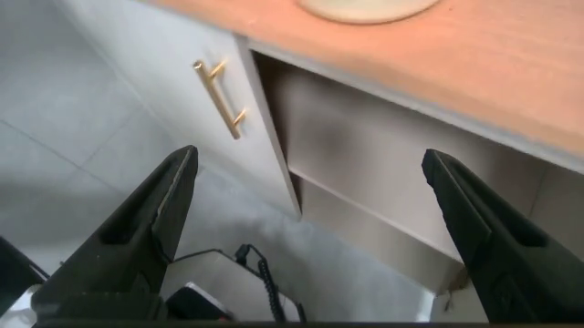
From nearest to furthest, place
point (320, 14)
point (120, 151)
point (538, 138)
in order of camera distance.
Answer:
1. point (538, 138)
2. point (320, 14)
3. point (120, 151)

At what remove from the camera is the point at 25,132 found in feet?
1.937

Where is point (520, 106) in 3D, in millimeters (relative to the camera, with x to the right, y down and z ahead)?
(164, -41, 208)

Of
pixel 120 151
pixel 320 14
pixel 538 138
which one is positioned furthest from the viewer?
pixel 120 151

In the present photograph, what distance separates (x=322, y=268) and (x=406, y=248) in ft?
0.868

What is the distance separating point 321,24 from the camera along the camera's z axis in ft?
0.859

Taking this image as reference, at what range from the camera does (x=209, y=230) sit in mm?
1018

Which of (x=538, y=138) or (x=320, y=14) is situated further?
(x=320, y=14)

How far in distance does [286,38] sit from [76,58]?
1.795 ft

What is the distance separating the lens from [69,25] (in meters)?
0.554

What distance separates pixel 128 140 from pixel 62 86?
223mm

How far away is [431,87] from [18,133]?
2.397ft

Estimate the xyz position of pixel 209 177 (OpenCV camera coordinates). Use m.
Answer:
(-0.294, 0.052, 1.108)

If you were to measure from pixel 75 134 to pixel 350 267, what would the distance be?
808mm

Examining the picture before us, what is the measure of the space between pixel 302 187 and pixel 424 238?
0.431 metres

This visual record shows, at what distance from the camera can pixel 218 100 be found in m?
0.397

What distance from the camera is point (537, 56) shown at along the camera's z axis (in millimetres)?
232

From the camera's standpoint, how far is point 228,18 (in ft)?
0.885

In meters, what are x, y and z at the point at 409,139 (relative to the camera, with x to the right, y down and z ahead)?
(0.252, -0.049, 0.621)

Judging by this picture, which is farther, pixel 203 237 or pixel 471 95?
pixel 203 237

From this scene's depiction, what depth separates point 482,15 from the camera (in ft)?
0.852

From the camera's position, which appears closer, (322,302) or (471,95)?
(471,95)

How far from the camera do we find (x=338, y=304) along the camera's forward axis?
0.871 meters
